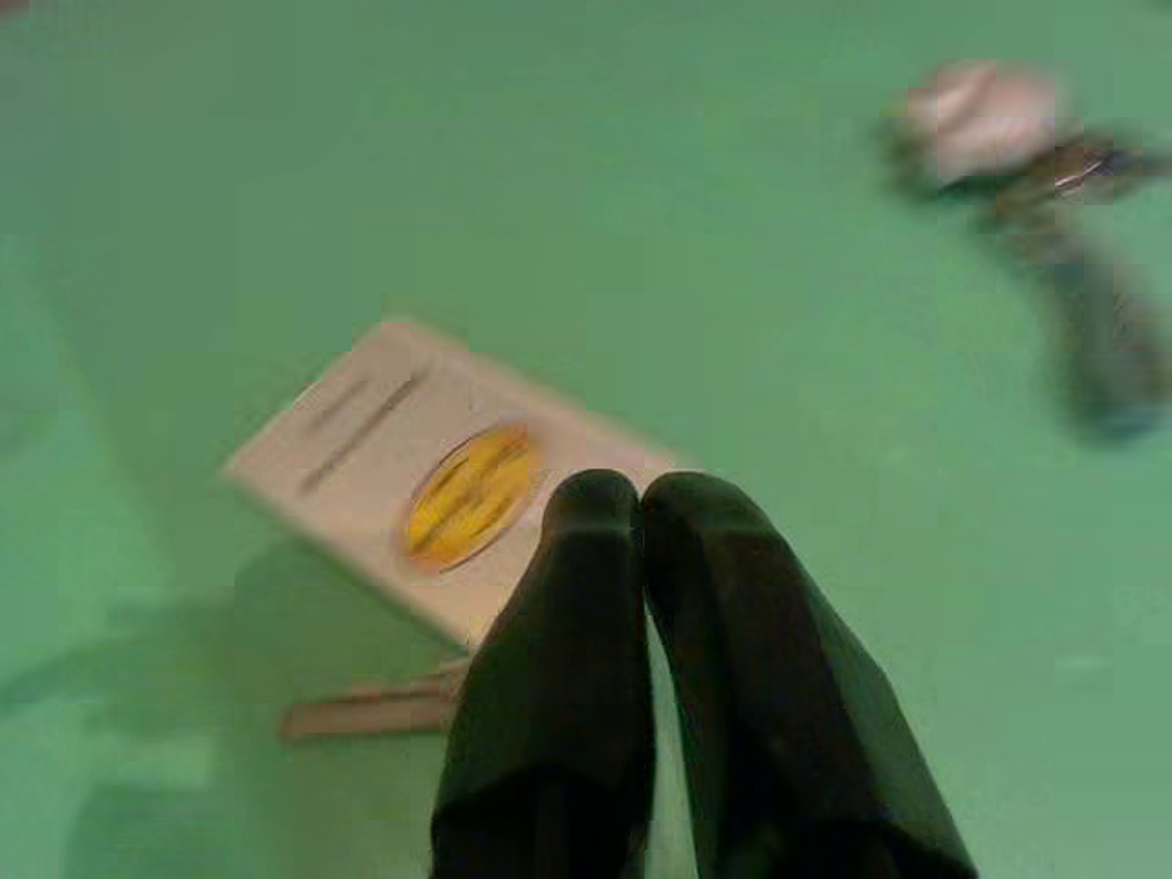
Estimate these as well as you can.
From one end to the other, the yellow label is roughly 4cm.
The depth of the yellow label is 17cm.
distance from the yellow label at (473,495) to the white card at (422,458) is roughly 2cm
